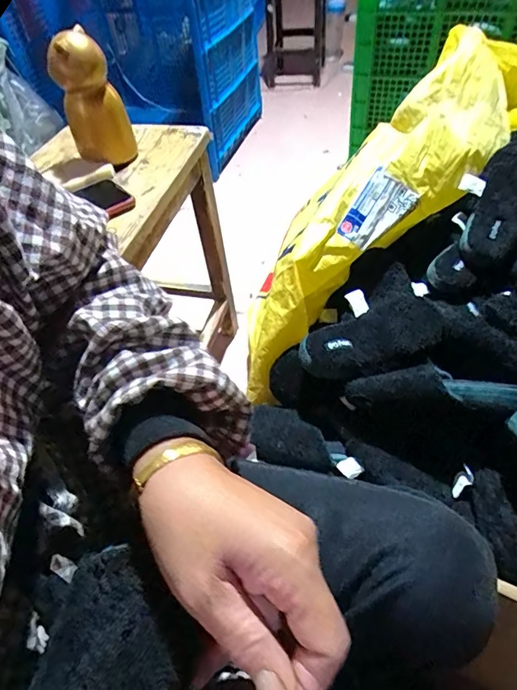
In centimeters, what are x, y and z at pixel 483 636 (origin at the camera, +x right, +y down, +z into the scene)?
(13.6, 17.7, 26.6)

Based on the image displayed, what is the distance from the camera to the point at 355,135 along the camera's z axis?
134.7 cm

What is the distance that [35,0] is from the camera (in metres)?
1.410

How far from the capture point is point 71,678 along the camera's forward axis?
0.209 m

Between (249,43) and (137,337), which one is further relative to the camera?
(249,43)

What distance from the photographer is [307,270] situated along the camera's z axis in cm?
68.1

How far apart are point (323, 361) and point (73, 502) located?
1.281ft

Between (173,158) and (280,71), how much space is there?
1.747 metres

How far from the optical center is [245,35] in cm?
156.3

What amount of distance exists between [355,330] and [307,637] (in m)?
0.502

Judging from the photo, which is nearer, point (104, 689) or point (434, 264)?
point (104, 689)

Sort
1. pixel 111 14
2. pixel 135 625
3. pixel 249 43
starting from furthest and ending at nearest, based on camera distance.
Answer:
pixel 111 14
pixel 249 43
pixel 135 625

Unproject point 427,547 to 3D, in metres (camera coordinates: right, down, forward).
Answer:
(0.101, 0.121, 0.262)

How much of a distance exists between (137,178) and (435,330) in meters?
0.473

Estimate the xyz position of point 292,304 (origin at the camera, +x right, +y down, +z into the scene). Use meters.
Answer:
(0.051, -0.060, 0.654)

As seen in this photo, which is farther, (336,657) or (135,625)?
(135,625)

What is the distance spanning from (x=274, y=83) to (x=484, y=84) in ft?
4.825

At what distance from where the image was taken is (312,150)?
175.0 centimetres

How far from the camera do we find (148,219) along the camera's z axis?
21.60 inches

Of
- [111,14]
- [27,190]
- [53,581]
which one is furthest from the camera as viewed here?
[111,14]

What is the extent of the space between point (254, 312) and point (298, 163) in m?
1.188

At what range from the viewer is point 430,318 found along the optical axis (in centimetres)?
64.5

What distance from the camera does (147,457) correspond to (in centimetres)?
22.5
